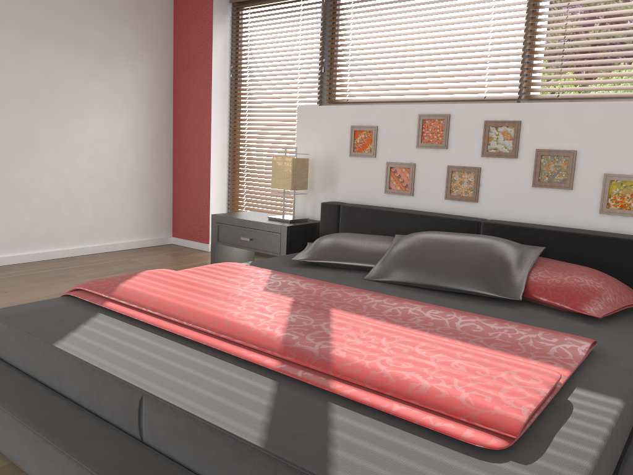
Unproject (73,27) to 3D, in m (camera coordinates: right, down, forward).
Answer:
(-1.79, -1.54, 4.03)

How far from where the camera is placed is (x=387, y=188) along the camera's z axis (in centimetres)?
346

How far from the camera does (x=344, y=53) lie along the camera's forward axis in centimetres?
397

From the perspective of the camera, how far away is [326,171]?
12.3 feet

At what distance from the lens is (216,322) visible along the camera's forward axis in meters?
1.71

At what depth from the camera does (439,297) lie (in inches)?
91.1

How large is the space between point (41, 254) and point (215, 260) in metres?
1.33

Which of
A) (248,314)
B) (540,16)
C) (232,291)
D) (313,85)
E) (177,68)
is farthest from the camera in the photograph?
(177,68)

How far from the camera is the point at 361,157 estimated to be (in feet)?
11.7

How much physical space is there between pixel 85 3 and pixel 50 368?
3.42 metres

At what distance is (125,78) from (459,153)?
9.16ft

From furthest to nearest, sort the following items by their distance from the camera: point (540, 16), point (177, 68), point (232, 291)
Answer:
point (177, 68) → point (540, 16) → point (232, 291)

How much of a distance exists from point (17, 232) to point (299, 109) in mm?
2188

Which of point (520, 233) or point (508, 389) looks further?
point (520, 233)

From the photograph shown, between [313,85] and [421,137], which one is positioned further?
[313,85]

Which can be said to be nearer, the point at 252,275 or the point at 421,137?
the point at 252,275

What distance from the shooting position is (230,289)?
6.84 feet

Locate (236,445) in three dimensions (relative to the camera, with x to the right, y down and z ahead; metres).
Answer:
(-0.16, 0.43, 1.13)

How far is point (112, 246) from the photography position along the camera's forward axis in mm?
4507

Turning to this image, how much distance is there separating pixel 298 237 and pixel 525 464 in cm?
255

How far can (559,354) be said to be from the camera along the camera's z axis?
162cm

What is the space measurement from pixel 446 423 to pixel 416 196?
2.29 metres

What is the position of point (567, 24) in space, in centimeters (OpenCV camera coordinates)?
(138, -117, 300)
